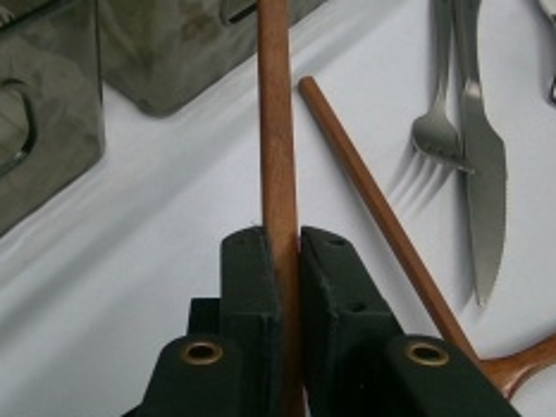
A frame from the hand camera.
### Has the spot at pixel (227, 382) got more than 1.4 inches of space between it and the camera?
Yes

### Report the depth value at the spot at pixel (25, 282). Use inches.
Approximately 6.8 inches

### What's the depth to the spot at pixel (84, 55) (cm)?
Approximately 15.9 centimetres

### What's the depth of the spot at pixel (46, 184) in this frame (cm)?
Approximately 18.1 centimetres

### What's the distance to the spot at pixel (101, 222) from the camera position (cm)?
Approximately 19.2 centimetres

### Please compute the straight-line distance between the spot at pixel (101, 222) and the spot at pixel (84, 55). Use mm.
Approximately 63 millimetres

